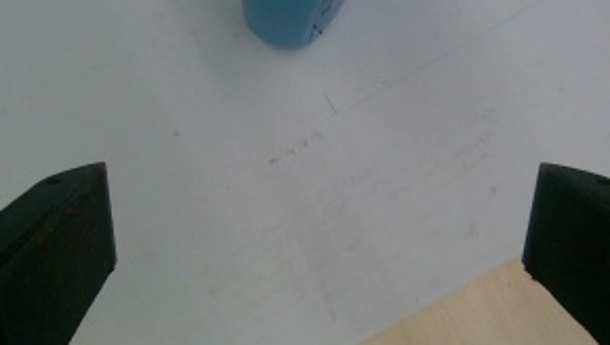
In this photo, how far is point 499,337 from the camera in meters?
0.283

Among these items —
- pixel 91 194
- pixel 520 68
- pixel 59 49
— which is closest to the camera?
pixel 91 194

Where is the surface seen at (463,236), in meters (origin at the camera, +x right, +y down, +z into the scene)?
(0.092, 0.037, 0.276)

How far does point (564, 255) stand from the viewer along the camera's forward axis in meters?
0.088

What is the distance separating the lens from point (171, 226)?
0.854 feet

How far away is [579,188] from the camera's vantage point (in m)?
0.084

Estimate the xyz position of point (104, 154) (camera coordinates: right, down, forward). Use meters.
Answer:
(-0.116, -0.010, 0.256)

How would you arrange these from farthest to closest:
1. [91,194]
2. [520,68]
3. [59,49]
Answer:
1. [520,68]
2. [59,49]
3. [91,194]

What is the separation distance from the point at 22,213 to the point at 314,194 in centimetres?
20.2

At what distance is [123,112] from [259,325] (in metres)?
0.146

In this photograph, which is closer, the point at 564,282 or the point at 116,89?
the point at 564,282

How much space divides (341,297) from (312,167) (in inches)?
3.07

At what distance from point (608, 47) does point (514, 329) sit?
0.581ft

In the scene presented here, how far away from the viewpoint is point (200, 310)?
0.264 m

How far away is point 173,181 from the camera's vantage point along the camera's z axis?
0.260 meters

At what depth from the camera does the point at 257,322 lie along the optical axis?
267 millimetres

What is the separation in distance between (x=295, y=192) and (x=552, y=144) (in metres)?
0.154

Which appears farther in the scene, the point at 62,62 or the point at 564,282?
the point at 62,62

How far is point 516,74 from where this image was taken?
27.5cm

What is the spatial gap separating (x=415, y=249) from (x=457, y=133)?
2.84 inches

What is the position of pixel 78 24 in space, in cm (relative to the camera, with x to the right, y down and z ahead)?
(-13.0, -8.5, 25.1)

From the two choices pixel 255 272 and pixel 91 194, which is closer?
pixel 91 194

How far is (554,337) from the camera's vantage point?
287 mm
